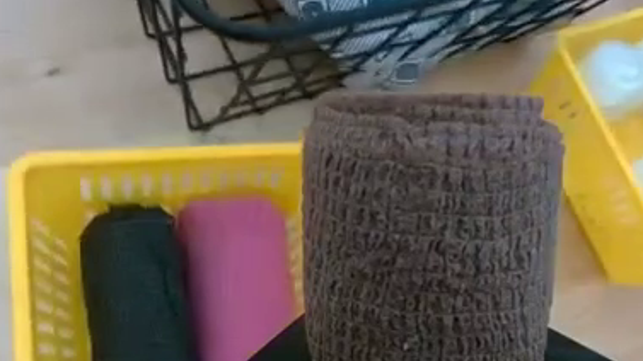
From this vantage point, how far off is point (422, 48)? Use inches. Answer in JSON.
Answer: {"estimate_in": 10.5}
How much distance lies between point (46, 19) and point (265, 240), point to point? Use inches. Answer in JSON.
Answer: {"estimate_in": 6.0}
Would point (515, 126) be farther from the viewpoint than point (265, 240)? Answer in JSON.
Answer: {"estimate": false}
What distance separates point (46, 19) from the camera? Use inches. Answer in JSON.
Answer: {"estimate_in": 10.4}
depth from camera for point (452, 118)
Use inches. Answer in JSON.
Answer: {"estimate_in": 2.7}
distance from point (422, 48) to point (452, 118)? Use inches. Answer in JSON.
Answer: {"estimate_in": 8.2}
